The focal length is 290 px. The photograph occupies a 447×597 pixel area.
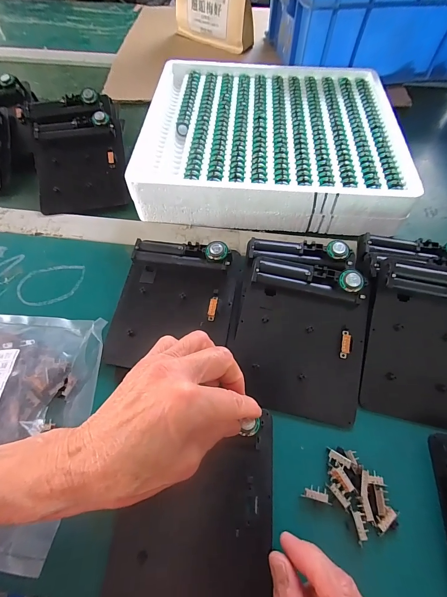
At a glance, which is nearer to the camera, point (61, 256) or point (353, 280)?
point (353, 280)

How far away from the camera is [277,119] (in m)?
0.387

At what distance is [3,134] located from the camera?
409 millimetres

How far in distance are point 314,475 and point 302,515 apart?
2.8cm

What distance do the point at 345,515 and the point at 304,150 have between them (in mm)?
366

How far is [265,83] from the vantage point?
437 mm

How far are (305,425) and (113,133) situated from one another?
420 millimetres

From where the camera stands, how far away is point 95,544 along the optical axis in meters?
0.204

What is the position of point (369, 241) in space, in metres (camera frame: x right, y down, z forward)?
(0.147, -0.058, 0.293)

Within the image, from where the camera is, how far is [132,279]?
0.292 meters

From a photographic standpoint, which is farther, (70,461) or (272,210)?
(272,210)

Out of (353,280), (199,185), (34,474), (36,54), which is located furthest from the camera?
(36,54)

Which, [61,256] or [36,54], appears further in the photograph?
[36,54]

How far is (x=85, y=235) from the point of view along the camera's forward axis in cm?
34.7

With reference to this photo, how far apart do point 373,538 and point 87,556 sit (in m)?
0.198

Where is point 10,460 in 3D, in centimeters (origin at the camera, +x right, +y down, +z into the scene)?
(-12.0, 9.2, 16.4)

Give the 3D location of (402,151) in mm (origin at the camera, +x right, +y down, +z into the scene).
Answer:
(214, -175, 346)

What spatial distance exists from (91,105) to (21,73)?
1.053ft

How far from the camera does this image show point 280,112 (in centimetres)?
39.5

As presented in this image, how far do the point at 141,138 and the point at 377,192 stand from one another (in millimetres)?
281

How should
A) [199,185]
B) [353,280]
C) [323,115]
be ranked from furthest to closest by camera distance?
[323,115] > [199,185] > [353,280]

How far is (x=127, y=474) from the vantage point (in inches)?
6.04

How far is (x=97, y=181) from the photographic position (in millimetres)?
375
